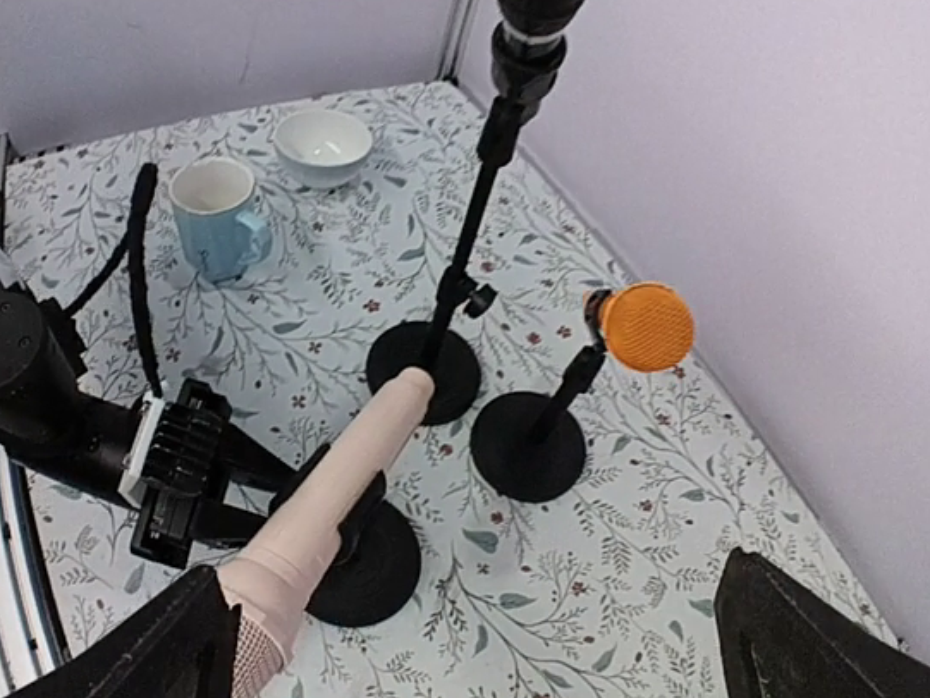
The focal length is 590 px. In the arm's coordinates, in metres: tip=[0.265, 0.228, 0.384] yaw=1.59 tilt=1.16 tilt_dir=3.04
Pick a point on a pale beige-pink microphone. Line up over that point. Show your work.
Pale beige-pink microphone: at (272, 578)
Going straight down, the gripper lands at: (354, 687)
Gap right in the picture ≈ -0.047 m
Gap up in the picture ≈ 0.030 m
Picture right, in the arm's axes = (cos(yaw), sin(yaw)) = (cos(1.59), sin(1.59)) = (-0.019, 1.000)
Picture up, in the arm's axes = (-sin(yaw), cos(yaw)) = (-1.000, -0.019)
Move = gap right · picture right + gap up · picture up = -0.047 · (-0.019, 1.000) + 0.030 · (-1.000, -0.019) = (-0.029, -0.048) m
Goal = tip + move = (0.265, 0.228) + (-0.029, -0.048) = (0.236, 0.180) m
Distance to move = √((-0.029)² + (-0.048)²) = 0.056 m
Lined up already (within 0.02 m)? 0.056 ≥ 0.02, so no
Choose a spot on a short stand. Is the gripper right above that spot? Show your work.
Short stand: at (528, 449)
Going straight down, the gripper lands at: (354, 687)
Gap right in the picture ≈ 0.144 m
Gap up in the picture ≈ 0.214 m
Picture right, in the arm's axes = (cos(yaw), sin(yaw)) = (cos(1.59), sin(1.59)) = (-0.019, 1.000)
Picture up, in the arm's axes = (-sin(yaw), cos(yaw)) = (-1.000, -0.019)
Move = gap right · picture right + gap up · picture up = 0.144 · (-0.019, 1.000) + 0.214 · (-1.000, -0.019) = (-0.217, 0.140) m
Goal = tip + move = (0.265, 0.228) + (-0.217, 0.140) = (0.048, 0.368) m
Distance to move = √((-0.217)² + 0.140²) = 0.258 m
Lined up (within 0.02 m)? 0.258 ≥ 0.02, so no
